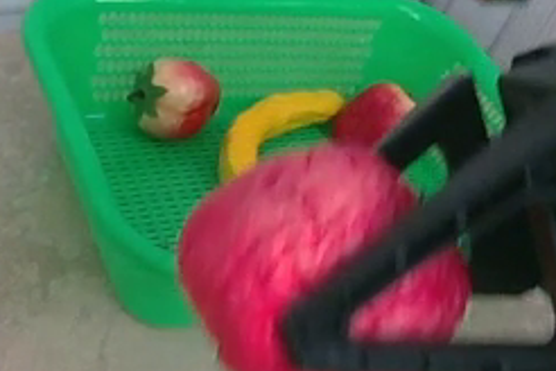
Find the true width of the strawberry at (177, 96). I need it in centimetres. Just the number. 6.2
In this picture, how far from the camera is the green basket? I need it in centimetres. Just the number. 68.4
please estimate depth for the strawberry at (177, 96)
I need it in centimetres. Just the number. 62.4
